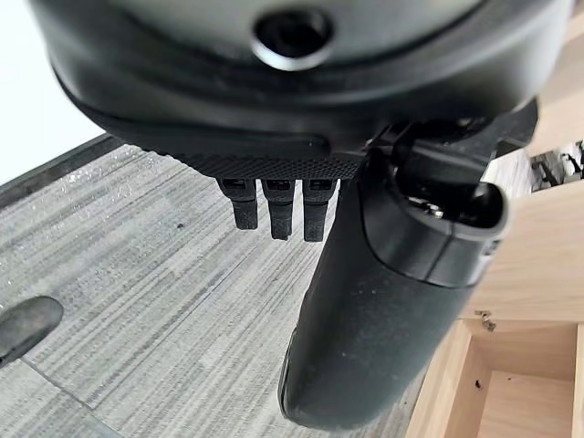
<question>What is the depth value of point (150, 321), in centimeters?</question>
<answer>56.1</answer>
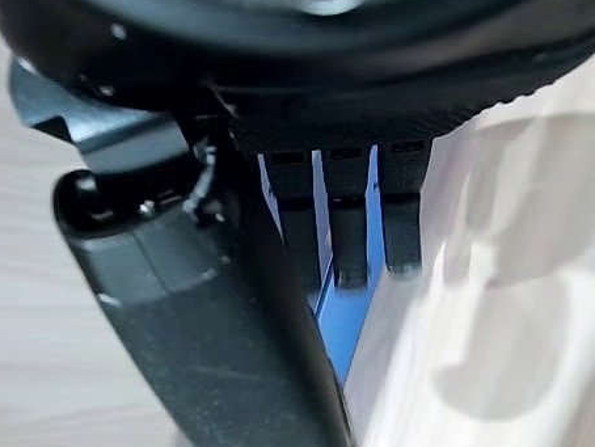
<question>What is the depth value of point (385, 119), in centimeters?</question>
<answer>6.7</answer>
